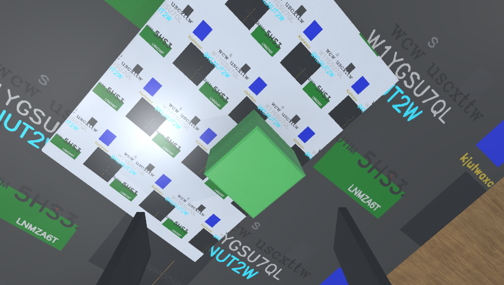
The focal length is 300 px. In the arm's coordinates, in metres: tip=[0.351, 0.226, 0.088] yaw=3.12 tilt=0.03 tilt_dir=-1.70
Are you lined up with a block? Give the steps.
Block: at (253, 165)
Going straight down, the gripper lands at: (241, 171)
Offset right in the picture ≈ 0.007 m
Offset up in the picture ≈ 0.004 m
Picture right, in the arm's axes = (cos(yaw), sin(yaw)) = (cos(3.12), sin(3.12)) = (-1.000, 0.022)
Picture up, in the arm's axes = (-sin(yaw), cos(yaw)) = (-0.022, -1.000)
Move = offset right * picture right + offset up * picture up = 0.007 * (-1.000, 0.022) + 0.004 * (-0.022, -1.000) = (-0.007, -0.004) m
New position = tip + move = (0.351, 0.226) + (-0.007, -0.004) = (0.344, 0.222) m
Distance to move = sqrt((-0.007)^2 + (-0.004)^2) = 0.008 m
Lined up (within 0.02 m)? 0.008 < 0.02, so yes
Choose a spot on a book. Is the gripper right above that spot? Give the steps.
Book: at (208, 94)
Going straight down, the gripper lands at: (241, 171)
Offset right in the picture ≈ -0.022 m
Offset up in the picture ≈ 0.039 m
Picture right, in the arm's axes = (cos(yaw), sin(yaw)) = (cos(3.12), sin(3.12)) = (-1.000, 0.022)
Picture up, in the arm's axes = (-sin(yaw), cos(yaw)) = (-0.022, -1.000)
Move = offset right * picture right + offset up * picture up = -0.022 * (-1.000, 0.022) + 0.039 * (-0.022, -1.000) = (0.021, -0.039) m
New position = tip + move = (0.351, 0.226) + (0.021, -0.039) = (0.372, 0.187) m
Distance to move = sqrt(0.021^2 + (-0.039)^2) = 0.044 m
Lined up (within 0.02 m)? 0.044 >= 0.02, so no
